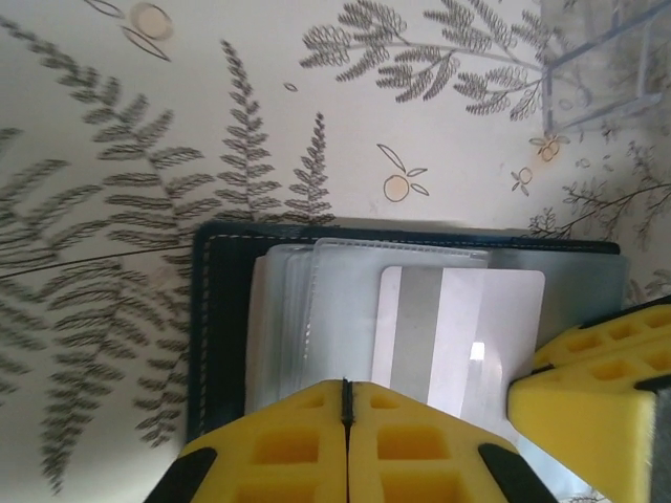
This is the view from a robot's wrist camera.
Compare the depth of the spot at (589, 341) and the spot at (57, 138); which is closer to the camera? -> The spot at (57, 138)
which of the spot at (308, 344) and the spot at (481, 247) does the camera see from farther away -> The spot at (481, 247)
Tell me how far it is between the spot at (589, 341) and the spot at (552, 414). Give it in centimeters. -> Roughly 3.4 cm
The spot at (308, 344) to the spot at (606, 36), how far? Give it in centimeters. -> Roughly 15.4 cm
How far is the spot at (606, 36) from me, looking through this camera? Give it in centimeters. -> Roughly 14.8 cm
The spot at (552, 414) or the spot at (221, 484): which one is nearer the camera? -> The spot at (221, 484)
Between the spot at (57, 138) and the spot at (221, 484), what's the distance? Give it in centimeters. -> Roughly 7.7 cm
